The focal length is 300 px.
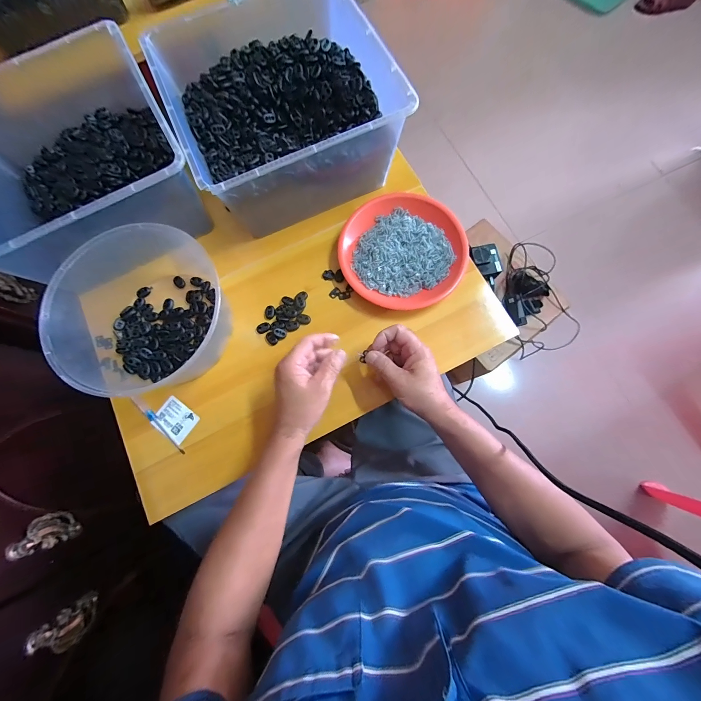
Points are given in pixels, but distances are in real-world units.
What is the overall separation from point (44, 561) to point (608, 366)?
131.6 centimetres

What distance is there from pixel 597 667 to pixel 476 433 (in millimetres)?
206

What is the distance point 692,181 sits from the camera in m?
1.051

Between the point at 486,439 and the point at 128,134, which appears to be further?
the point at 128,134

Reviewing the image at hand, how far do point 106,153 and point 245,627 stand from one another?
2.277 ft

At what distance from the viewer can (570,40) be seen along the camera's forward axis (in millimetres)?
1304

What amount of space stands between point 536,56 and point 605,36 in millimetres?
246

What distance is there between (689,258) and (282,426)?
1567 millimetres

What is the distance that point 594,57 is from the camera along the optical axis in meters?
1.300

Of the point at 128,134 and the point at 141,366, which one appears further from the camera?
the point at 128,134

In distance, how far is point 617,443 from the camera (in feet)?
2.913

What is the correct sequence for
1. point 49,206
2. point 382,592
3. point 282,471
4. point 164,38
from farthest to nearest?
point 49,206 → point 164,38 → point 282,471 → point 382,592

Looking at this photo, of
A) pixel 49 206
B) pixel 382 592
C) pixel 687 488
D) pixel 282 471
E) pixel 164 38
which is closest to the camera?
pixel 382 592

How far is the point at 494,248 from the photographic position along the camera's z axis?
0.732 metres

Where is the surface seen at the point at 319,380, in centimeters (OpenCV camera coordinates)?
(-3.6, 3.5, 35.8)

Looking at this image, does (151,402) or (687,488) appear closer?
(151,402)

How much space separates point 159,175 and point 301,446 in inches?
14.88

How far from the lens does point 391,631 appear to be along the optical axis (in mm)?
236

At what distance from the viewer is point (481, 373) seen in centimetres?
71.9

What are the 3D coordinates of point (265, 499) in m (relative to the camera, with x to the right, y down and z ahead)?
(-0.093, 0.164, 0.332)

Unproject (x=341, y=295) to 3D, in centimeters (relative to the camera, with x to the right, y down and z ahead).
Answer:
(-1.4, -8.7, 47.8)

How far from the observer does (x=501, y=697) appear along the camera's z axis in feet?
0.550

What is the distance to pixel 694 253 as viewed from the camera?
1.077 m
